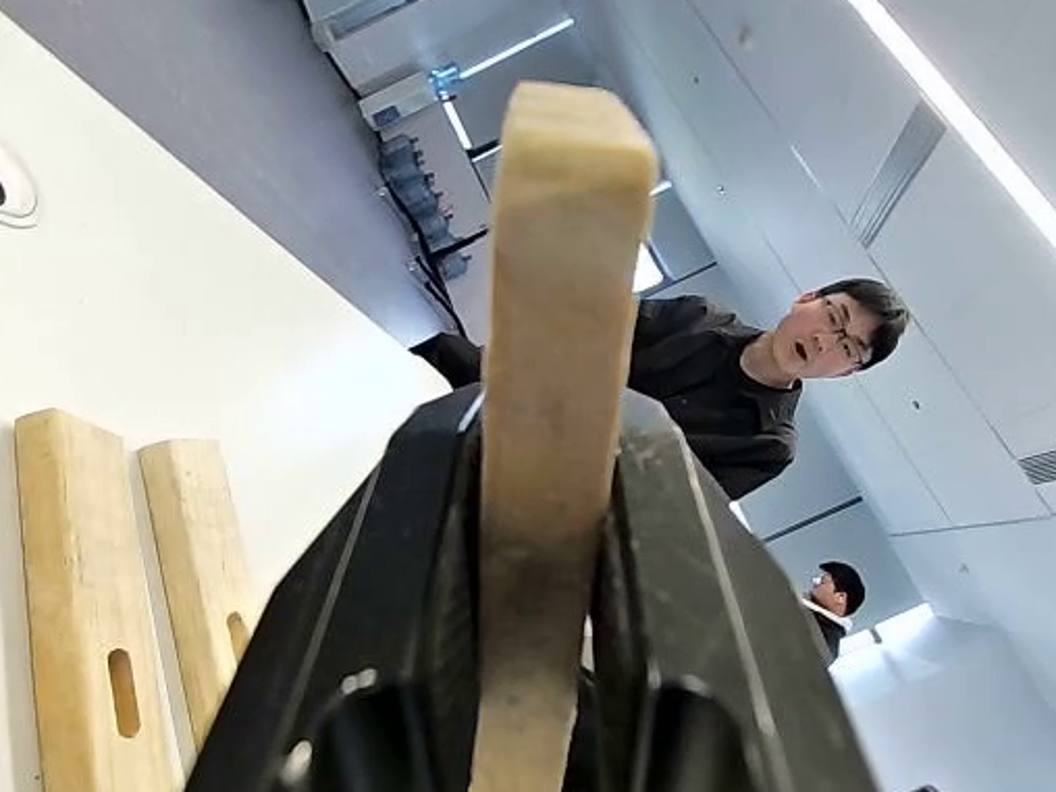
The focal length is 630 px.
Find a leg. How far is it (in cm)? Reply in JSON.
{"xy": [558, 254], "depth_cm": 5.8}
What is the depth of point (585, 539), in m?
0.069
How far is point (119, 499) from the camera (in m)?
0.260
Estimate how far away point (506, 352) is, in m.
0.061
